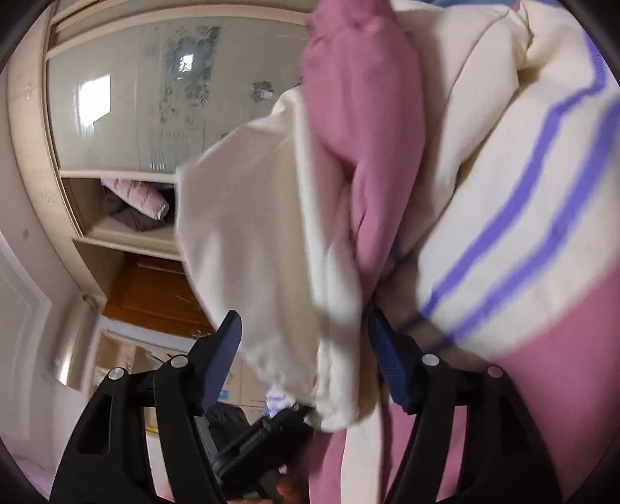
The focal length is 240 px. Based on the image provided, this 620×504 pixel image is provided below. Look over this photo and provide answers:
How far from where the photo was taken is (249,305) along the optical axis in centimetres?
14.2

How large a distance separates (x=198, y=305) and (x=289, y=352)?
2.143 meters

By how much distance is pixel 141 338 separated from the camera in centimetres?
164.7

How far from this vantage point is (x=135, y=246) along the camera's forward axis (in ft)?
4.254

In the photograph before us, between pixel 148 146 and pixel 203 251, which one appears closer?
pixel 203 251

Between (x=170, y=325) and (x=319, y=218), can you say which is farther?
(x=170, y=325)

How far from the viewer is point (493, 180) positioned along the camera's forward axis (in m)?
0.079

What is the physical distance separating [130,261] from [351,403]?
271.4 centimetres

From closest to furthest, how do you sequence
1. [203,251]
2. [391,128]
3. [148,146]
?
1. [391,128]
2. [203,251]
3. [148,146]

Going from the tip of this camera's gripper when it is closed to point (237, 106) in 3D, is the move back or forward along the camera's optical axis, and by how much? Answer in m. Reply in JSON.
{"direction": "forward", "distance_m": 0.644}

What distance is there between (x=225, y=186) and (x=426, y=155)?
12.1cm

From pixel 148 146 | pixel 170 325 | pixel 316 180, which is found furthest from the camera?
pixel 170 325

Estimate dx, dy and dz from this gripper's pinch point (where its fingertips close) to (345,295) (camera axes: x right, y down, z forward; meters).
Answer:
(0.018, -0.015, -0.012)

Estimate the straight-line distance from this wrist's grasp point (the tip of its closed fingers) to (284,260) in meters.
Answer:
0.039

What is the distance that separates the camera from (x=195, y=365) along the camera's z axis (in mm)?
74

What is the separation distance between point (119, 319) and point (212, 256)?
2.310m

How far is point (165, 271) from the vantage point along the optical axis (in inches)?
83.79

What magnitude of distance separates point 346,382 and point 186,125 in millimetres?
1049

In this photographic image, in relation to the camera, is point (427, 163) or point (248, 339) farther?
point (248, 339)

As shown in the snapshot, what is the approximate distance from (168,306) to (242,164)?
220.0 centimetres

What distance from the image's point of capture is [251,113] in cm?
80.4

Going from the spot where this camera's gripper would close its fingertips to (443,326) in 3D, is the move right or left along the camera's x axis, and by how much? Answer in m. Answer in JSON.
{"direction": "right", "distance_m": 0.067}

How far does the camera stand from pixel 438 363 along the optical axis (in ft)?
0.232

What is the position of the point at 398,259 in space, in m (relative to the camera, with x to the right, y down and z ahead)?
(0.058, 0.004, 0.144)

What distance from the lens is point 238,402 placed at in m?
1.323

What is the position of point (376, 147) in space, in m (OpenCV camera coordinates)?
(0.031, -0.046, 0.095)

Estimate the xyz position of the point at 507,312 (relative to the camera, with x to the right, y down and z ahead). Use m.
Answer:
(0.077, 0.023, 0.065)
